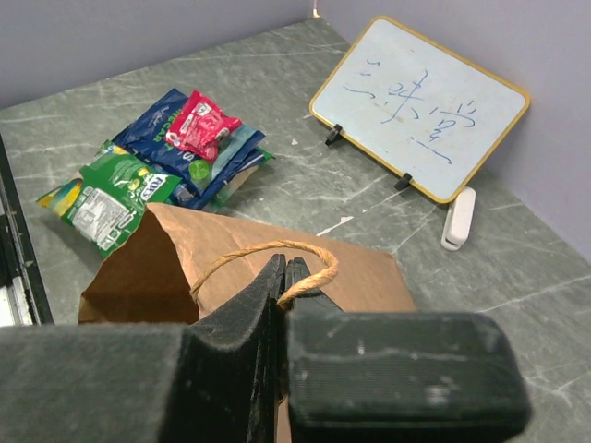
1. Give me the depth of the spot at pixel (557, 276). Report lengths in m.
0.540 metres
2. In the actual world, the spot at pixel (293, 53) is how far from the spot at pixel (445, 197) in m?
0.460 metres
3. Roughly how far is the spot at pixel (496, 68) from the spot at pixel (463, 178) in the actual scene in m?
0.183 metres
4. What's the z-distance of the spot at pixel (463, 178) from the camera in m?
0.561 metres
